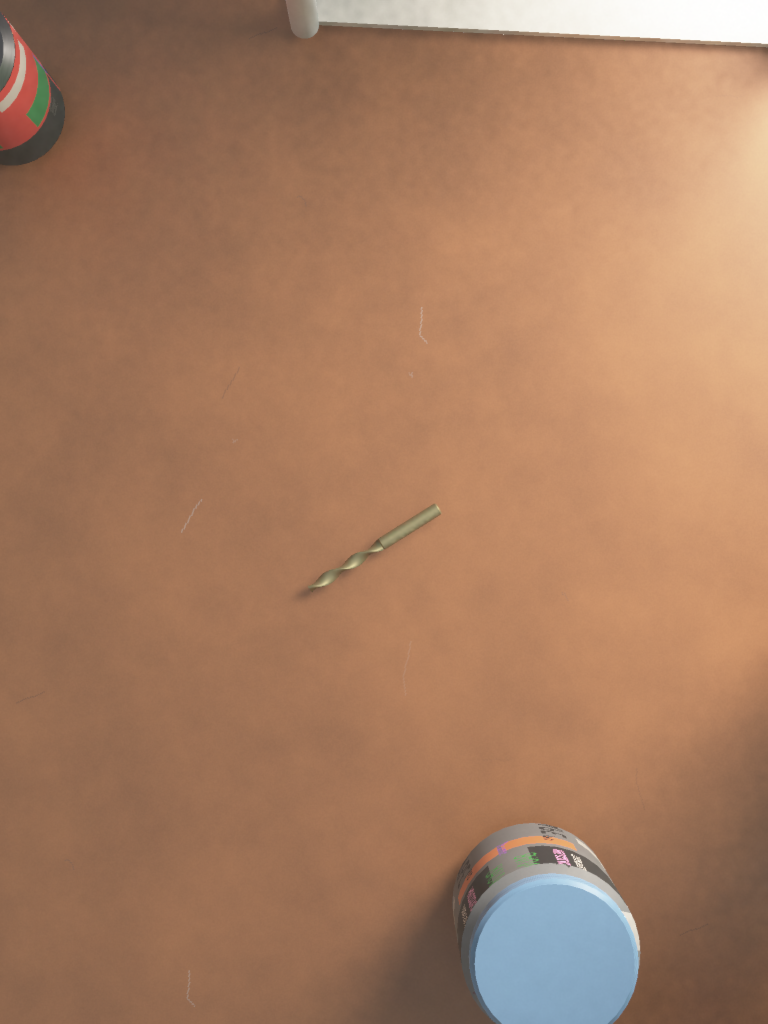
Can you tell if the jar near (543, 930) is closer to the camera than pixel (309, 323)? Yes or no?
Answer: Yes
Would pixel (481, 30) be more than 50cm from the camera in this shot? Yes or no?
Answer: Yes
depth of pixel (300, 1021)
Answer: Looks like 93.5cm.
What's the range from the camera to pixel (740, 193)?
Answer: I'd estimate 93.3cm.
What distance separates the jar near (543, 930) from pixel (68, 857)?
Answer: They're about 26.2cm apart.
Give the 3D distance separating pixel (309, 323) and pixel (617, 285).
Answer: I get 15.5cm.
